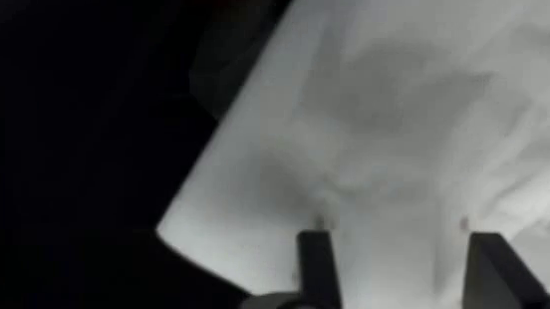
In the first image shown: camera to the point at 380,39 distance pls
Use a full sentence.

The picture puts the point at 380,39 at a depth of 171mm.

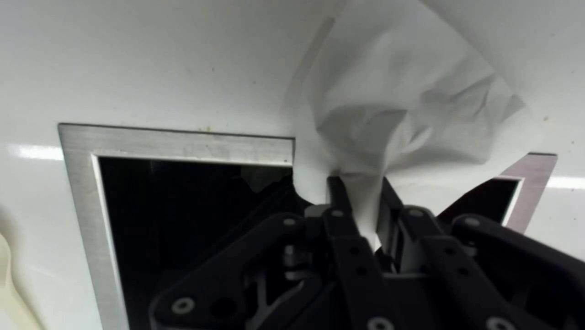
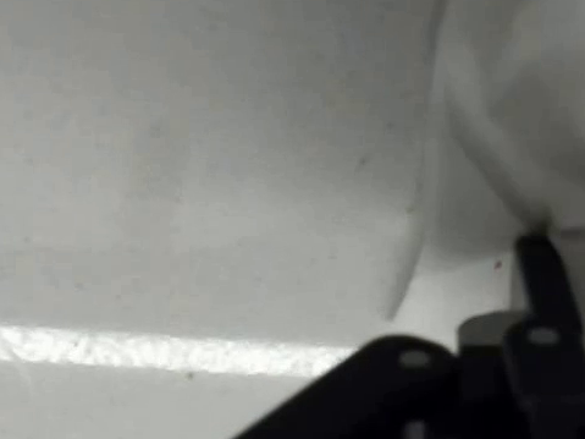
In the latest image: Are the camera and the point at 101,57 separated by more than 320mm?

No.

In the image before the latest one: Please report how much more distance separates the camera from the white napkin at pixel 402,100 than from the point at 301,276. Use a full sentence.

The extra depth of the white napkin at pixel 402,100 over the point at 301,276 is 34mm.

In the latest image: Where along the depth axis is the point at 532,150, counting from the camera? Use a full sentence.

The picture puts the point at 532,150 at a depth of 156mm.

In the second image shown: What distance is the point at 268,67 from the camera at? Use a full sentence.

The distance between the lens and the point at 268,67 is 175mm.

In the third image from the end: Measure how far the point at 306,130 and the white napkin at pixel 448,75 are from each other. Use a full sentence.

The vector from the point at 306,130 to the white napkin at pixel 448,75 has a length of 36mm.

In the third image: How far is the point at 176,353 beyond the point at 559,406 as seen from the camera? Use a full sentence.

Relative to the point at 559,406, the point at 176,353 is further back by 80mm.

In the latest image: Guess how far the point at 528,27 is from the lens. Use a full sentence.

The point at 528,27 is at a depth of 150mm.

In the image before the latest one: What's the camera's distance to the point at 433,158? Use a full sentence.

The point at 433,158 has a depth from the camera of 164mm.

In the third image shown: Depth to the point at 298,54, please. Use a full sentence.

From the lens, the point at 298,54 is about 158mm away.

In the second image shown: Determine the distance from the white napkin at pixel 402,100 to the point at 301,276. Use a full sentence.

distance from the white napkin at pixel 402,100 to the point at 301,276 is roughly 92mm

